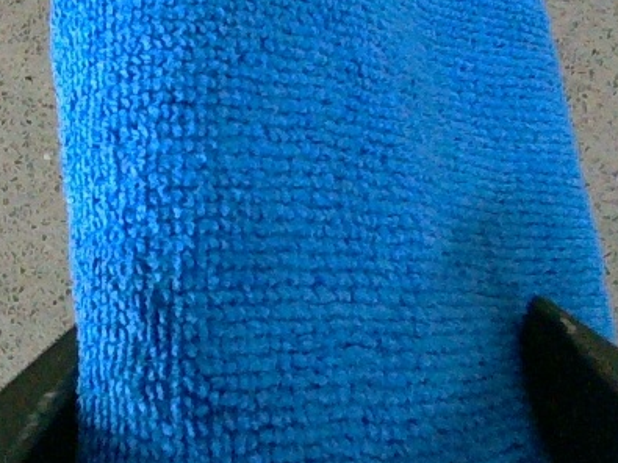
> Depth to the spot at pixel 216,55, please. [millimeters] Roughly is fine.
77 millimetres.
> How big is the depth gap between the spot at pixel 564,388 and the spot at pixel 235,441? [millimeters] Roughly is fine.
23 millimetres.
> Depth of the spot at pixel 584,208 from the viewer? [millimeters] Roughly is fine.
119 millimetres.
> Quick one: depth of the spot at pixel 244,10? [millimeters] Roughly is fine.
80 millimetres.
